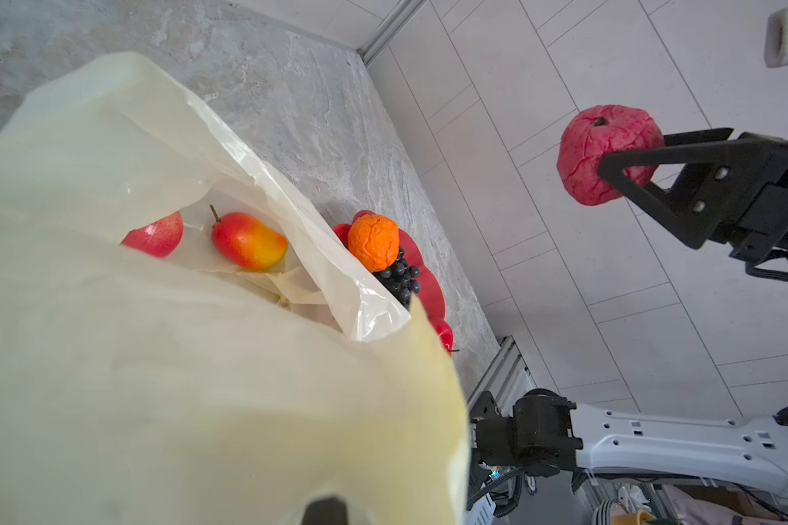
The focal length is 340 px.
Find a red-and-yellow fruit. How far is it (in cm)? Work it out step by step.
Position in the image: (247, 242)
Edges: (216, 221), (277, 262)
Size in the image = √((277 - 216)² + (262 - 221)²) = 73 px
True size ≈ 7.7 cm
Distance from the camera = focal length × true size / size in the image = 340 × 7.7 / 73 = 35.9 cm
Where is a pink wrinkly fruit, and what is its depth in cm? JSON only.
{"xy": [608, 128], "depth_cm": 26.6}
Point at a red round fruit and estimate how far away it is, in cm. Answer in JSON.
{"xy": [166, 238], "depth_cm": 31.2}
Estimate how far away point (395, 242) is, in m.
0.448
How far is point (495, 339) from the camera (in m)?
0.730
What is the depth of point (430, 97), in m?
0.807
